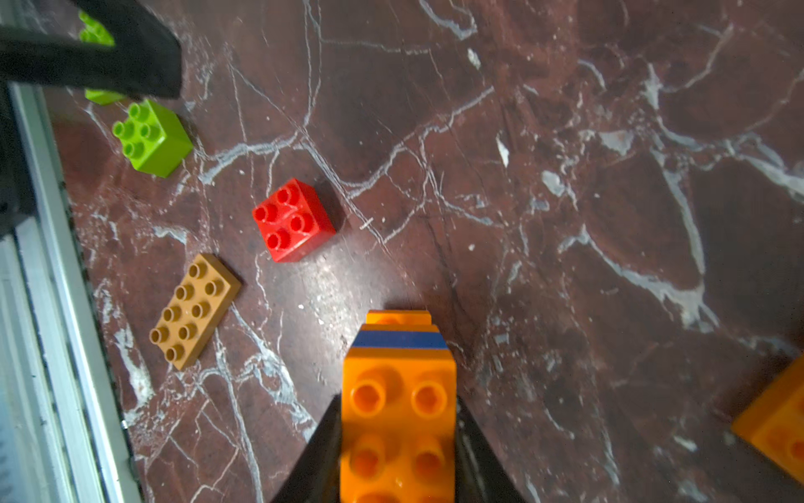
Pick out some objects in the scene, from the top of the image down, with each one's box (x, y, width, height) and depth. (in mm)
green toy brick: [113, 99, 80, 79], 176 mm
red toy brick: [253, 179, 82, 83], 146 mm

